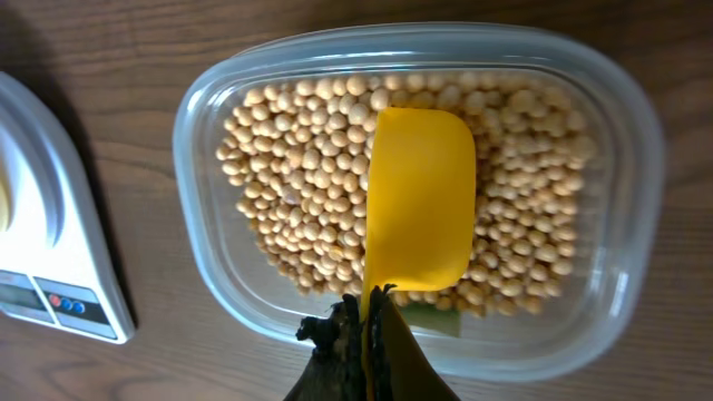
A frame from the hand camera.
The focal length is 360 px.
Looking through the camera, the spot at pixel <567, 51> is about 9.6 cm away.
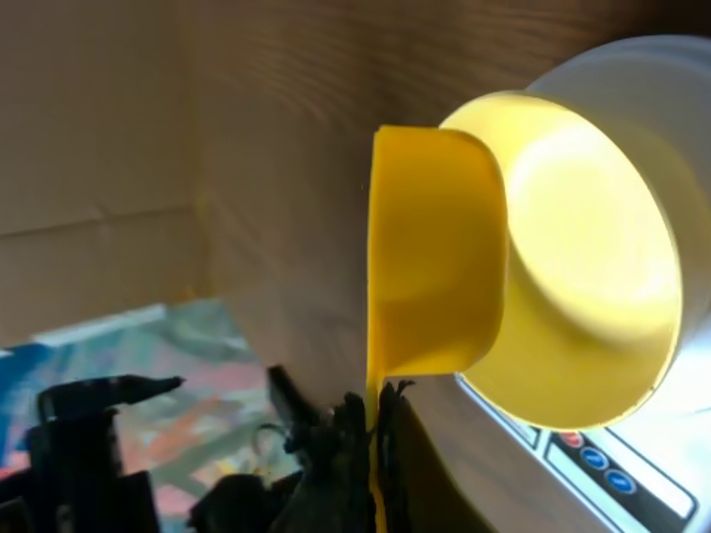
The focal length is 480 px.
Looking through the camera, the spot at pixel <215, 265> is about 94.6 cm away.
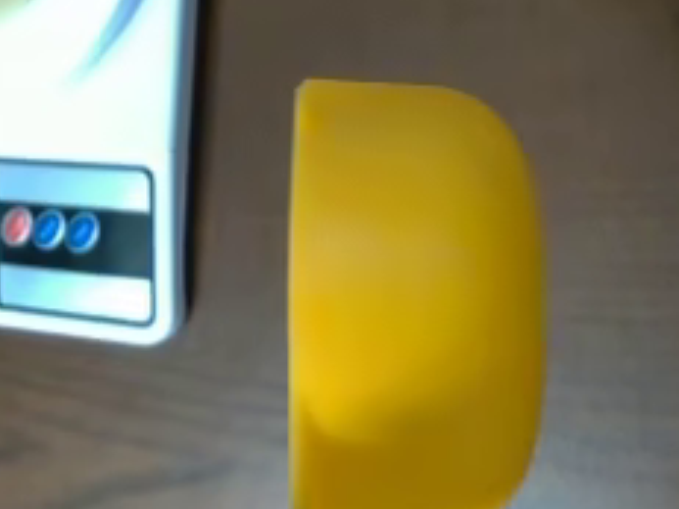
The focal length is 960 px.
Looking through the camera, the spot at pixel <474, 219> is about 10.2 cm away.
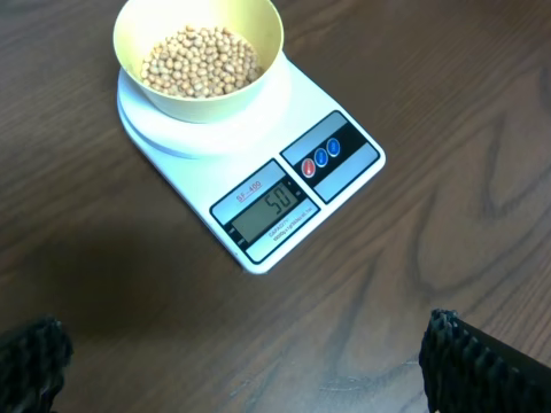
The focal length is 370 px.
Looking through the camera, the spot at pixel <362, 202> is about 31.0 cm away.
